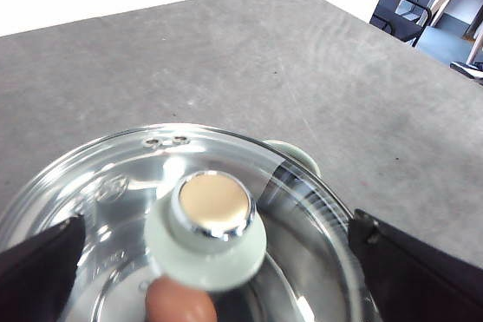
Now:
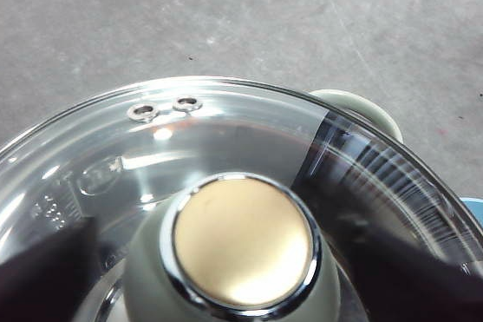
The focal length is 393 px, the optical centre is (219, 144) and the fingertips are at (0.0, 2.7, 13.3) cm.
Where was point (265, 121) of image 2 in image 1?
[231, 158]
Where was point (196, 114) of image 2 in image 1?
[186, 148]
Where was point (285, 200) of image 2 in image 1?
[238, 187]
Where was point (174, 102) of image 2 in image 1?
[172, 138]
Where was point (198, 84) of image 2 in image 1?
[187, 129]
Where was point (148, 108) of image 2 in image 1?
[155, 141]
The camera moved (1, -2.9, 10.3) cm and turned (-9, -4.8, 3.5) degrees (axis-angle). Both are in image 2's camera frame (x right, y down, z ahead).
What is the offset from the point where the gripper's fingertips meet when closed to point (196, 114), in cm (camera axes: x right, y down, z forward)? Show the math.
In image 1: (186, 148)
Lens distortion: small
Without the rotation = (186, 148) rotated by (9, 4.8, -3.5) degrees = (217, 87)
Disparity in y = 87 − 114 = -27 px
Pixels from centre = 87 − 144 = -57 px
Depth = (focal length × move down − pixels from centre × move ahead) ÷ disparity = (393 × (-2.9) − (-57) × 10.3) ÷ (-27) = (-1139.7 − (-587.1)) ÷ (-27) = -552.6 ÷ (-27) = 20.5 cm
Right of the camera = (x − centre x) × depth ÷ focal length = (196 − 219) × 20.5 ÷ 393 = -1.2 cm
Down from the camera = (y − centre y) × depth ÷ focal length = (114 − 144) × 20.5 ÷ 393 = -1.6 cm
From the fingertips = (right, down, depth) − fingertips = (-1.2, -1.6, 20.5) − (0.0, 2.7, 13.3) = (-1.2, -4.3, 7.2) cm
Between the fingers? no
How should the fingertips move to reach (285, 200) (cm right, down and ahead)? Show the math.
In image 1: (238, 187)
Lens distortion: small
Without the rotation = (238, 187) rotated by (9, 4.8, -3.5) degrees = (272, 123)
Disparity in y = 123 − 200 = -77 px
Pixels from centre = 123 − 144 = -21 px
Depth = (focal length × move down − pixels from centre × move ahead) ÷ disparity = (393 × (-2.9) − (-21) × 10.3) ÷ (-77) = (-1139.7 − (-216.3)) ÷ (-77) = -923.4 ÷ (-77) = 12.0 cm
Right of the camera = (x − centre x) × depth ÷ focal length = (285 − 219) × 12.0 ÷ 393 = 2.0 cm
Down from the camera = (y − centre y) × depth ÷ focal length = (200 − 144) × 12.0 ÷ 393 = 1.7 cm
From the fingertips = (right, down, depth) − fingertips = (2.0, 1.7, 12.0) − (0.0, 2.7, 13.3) = (2.0, -1.0, -1.3) cm
Between the fingers? maybe
